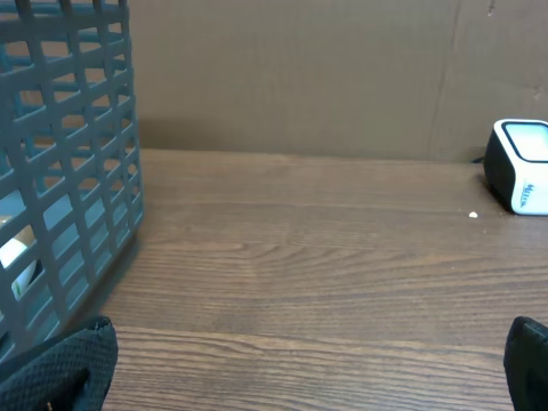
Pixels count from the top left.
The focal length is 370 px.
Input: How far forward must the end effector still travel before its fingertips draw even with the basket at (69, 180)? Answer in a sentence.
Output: Only counting the approach direction, the basket at (69, 180) is forward of the fingertip plane by 160 millimetres.
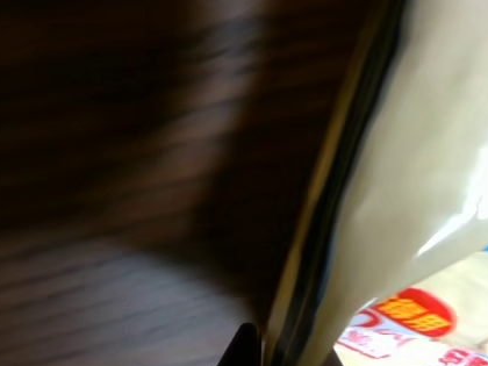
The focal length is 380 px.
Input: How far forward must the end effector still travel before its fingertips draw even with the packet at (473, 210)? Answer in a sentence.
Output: Only counting the approach direction, the packet at (473, 210) is forward of the fingertip plane by 13 millimetres.
